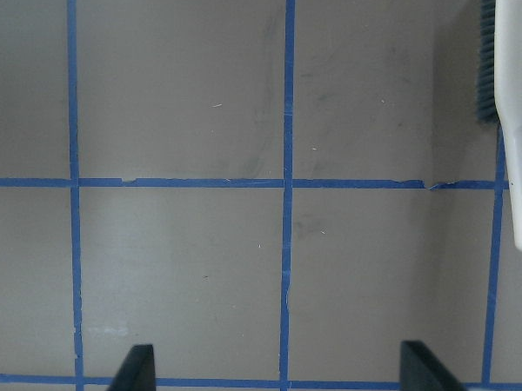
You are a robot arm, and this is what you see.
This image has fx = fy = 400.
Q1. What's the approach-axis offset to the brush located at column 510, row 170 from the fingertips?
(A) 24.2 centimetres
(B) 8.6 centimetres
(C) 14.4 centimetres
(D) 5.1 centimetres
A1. (A) 24.2 centimetres

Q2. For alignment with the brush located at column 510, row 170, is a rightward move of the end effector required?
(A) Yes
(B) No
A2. (A) Yes

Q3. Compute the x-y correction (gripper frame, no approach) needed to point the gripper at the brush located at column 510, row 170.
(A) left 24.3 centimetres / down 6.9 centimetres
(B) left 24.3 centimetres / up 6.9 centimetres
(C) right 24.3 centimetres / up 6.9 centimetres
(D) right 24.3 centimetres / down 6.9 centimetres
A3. (C) right 24.3 centimetres / up 6.9 centimetres

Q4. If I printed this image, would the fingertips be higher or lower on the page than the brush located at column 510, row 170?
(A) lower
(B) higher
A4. (A) lower

